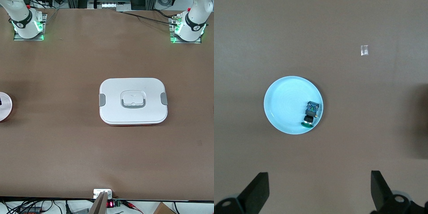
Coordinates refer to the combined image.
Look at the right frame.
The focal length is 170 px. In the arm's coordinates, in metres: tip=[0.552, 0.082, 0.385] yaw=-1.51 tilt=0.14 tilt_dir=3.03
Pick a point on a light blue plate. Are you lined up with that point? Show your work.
Light blue plate: pixel (283, 100)
Spot straight below the gripper: (331, 101)
Offset right in the picture: about -0.150 m
Offset up in the picture: about 0.005 m
Picture right, in the arm's axes = (cos(yaw), sin(yaw)) = (cos(-1.51), sin(-1.51)) = (0.061, -0.998)
Picture up, in the arm's axes = (-sin(yaw), cos(yaw)) = (0.998, 0.061)
Move = offset right * picture right + offset up * picture up = -0.150 * (0.061, -0.998) + 0.005 * (0.998, 0.061) = (-0.004, 0.150) m
Goal = tip + move = (0.552, 0.082) + (-0.004, 0.150) = (0.548, 0.232) m
Length of the move = sqrt((-0.004)^2 + 0.150^2) = 0.150 m
Lined up (within 0.02 m)? 0.150 >= 0.02, so no
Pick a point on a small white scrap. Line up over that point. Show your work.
Small white scrap: pixel (364, 50)
Spot straight below the gripper: (331, 101)
Offset right in the picture: about 0.103 m
Offset up in the picture: about 0.152 m
Picture right, in the arm's axes = (cos(yaw), sin(yaw)) = (cos(-1.51), sin(-1.51)) = (0.061, -0.998)
Picture up, in the arm's axes = (-sin(yaw), cos(yaw)) = (0.998, 0.061)
Move = offset right * picture right + offset up * picture up = 0.103 * (0.061, -0.998) + 0.152 * (0.998, 0.061) = (0.158, -0.094) m
Goal = tip + move = (0.552, 0.082) + (0.158, -0.094) = (0.710, -0.012) m
Length of the move = sqrt(0.158^2 + (-0.094)^2) = 0.184 m
Lined up already (within 0.02 m)? 0.184 >= 0.02, so no
